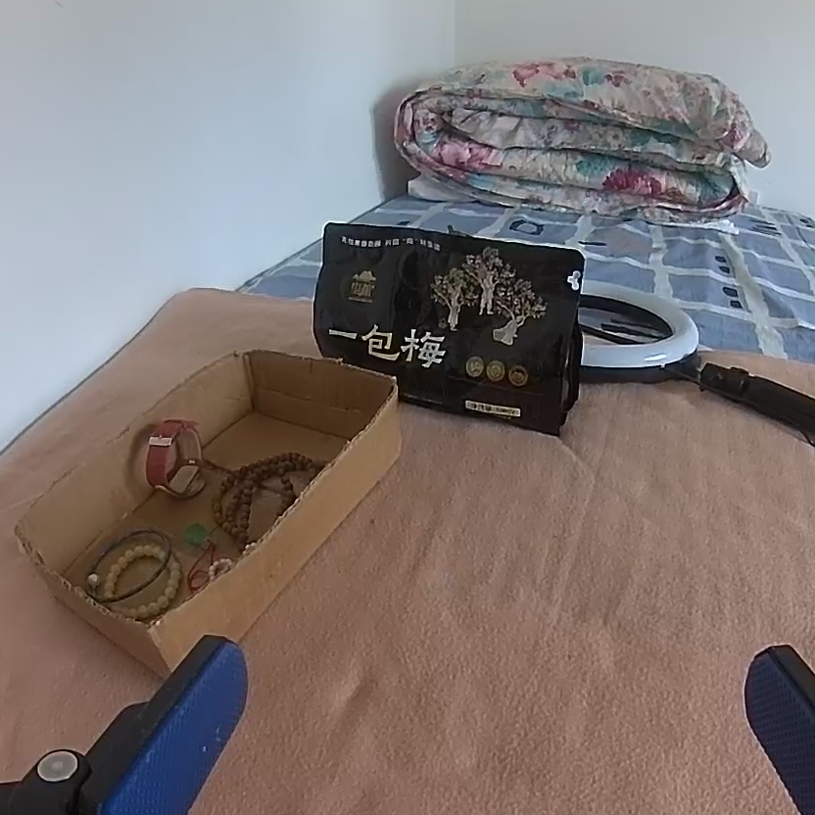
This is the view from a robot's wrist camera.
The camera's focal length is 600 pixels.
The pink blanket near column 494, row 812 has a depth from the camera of twenty-five centimetres.
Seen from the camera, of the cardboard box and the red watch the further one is the cardboard box.
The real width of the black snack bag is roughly fifteen centimetres.
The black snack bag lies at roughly forty-eight centimetres from the camera.
